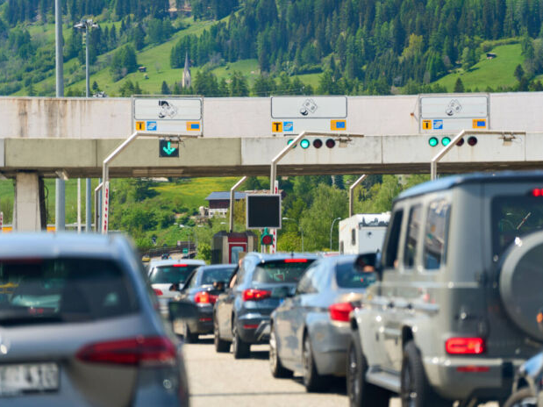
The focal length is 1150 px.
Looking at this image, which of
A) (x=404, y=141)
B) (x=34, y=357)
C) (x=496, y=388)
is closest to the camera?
(x=34, y=357)

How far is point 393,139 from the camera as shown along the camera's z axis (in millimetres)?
40280

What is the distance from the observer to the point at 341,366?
1152 centimetres

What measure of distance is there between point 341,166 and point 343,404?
100ft

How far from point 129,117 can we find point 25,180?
791cm

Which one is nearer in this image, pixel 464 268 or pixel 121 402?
pixel 121 402

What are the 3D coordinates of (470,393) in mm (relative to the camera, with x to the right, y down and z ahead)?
(1271, 1212, 7335)

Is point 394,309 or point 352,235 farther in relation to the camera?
point 352,235

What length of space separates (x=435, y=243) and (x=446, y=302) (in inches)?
22.8

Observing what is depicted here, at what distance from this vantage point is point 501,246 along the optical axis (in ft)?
24.8

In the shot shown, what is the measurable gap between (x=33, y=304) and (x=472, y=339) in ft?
9.15

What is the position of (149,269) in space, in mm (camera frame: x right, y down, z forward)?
(-2667, 1449, 25142)

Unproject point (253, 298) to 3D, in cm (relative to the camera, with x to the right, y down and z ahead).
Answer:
(-26, 135, 1625)

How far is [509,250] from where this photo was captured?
7.37 m

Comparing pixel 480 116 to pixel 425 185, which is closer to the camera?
pixel 425 185

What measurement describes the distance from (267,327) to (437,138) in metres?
25.1

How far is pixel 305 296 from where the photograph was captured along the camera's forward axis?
40.7 ft

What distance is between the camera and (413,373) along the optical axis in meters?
7.75

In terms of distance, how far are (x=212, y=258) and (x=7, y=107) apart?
38.1ft

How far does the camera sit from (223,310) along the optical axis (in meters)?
18.2

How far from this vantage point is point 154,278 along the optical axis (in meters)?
24.1

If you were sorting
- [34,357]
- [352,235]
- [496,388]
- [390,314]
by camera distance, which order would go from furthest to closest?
[352,235]
[390,314]
[496,388]
[34,357]

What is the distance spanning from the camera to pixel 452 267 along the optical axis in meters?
7.40
